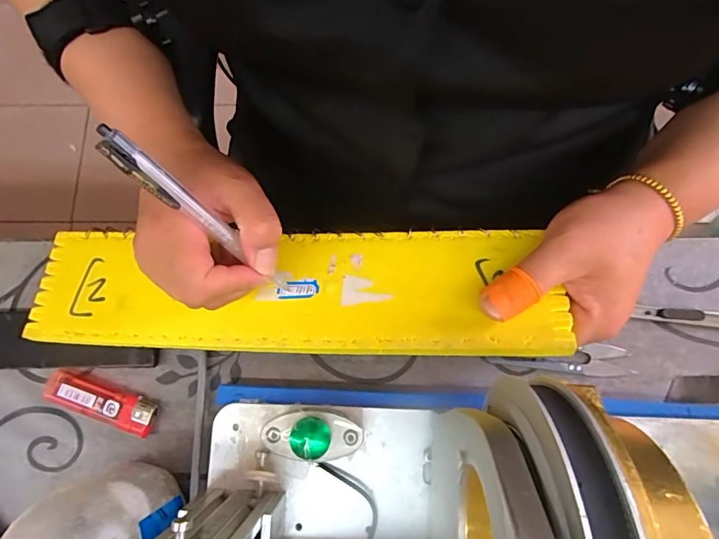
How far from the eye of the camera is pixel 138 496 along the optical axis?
24.7 cm

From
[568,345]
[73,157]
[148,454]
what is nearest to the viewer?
[568,345]

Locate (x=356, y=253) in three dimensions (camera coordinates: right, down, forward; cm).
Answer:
(-0.2, -1.1, 29.7)

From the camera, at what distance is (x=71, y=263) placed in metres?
0.320

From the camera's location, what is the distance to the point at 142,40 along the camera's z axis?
304 mm

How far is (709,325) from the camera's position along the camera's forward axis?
315 mm

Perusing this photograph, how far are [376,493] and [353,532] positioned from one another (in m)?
0.026

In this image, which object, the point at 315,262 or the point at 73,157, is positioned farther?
the point at 73,157

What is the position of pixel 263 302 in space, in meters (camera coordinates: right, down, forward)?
(-0.063, 0.022, 0.294)

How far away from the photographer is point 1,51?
1.094 meters

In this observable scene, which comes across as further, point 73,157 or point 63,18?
point 73,157

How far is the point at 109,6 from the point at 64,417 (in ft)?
0.926

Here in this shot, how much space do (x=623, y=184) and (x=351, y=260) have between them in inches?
6.86

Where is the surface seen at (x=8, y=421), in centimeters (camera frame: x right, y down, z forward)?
(-24.7, 10.7, 31.3)

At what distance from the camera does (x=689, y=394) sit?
0.304 m

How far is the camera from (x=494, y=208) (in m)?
0.330

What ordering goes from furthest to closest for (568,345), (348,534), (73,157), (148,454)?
(73,157) → (148,454) → (348,534) → (568,345)

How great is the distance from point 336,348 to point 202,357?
0.103m

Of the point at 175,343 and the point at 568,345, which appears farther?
the point at 175,343

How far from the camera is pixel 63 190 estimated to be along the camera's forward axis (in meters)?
1.047

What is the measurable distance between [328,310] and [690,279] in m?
0.266

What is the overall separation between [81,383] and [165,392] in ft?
0.185

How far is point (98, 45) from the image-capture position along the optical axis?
0.963 ft
